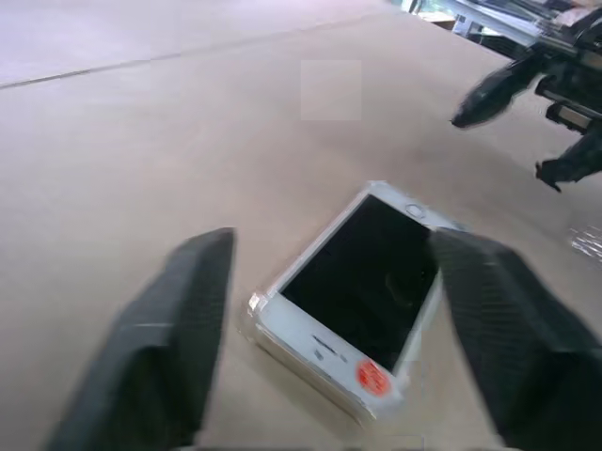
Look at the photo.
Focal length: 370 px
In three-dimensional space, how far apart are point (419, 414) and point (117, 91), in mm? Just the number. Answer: 216
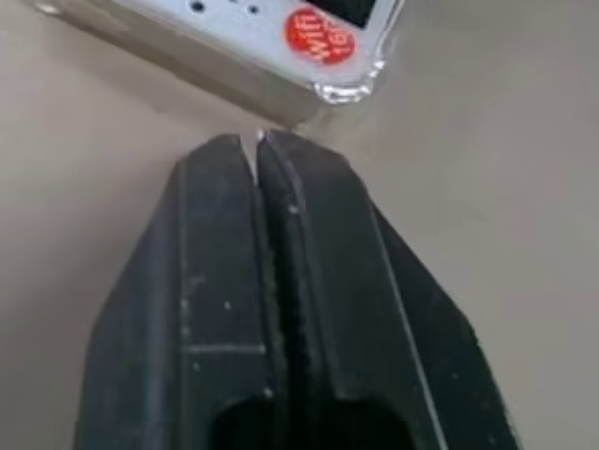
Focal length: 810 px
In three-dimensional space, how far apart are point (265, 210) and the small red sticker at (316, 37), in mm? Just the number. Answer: 43
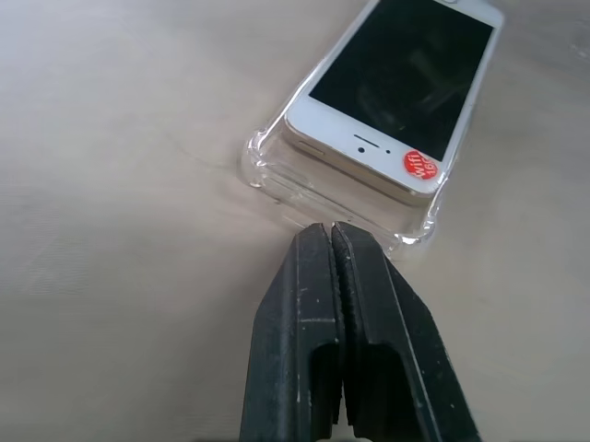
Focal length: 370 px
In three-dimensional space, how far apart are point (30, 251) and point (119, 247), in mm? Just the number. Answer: 20
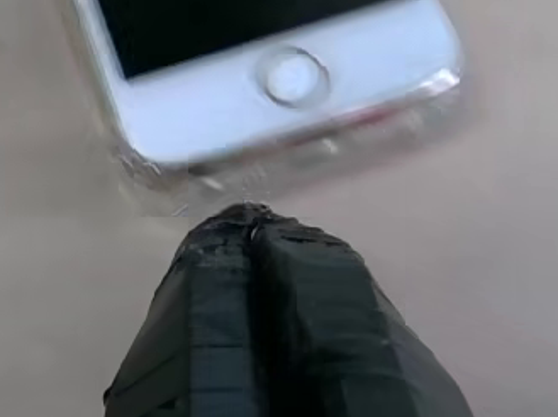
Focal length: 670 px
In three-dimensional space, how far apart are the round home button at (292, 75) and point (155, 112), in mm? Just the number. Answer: 23
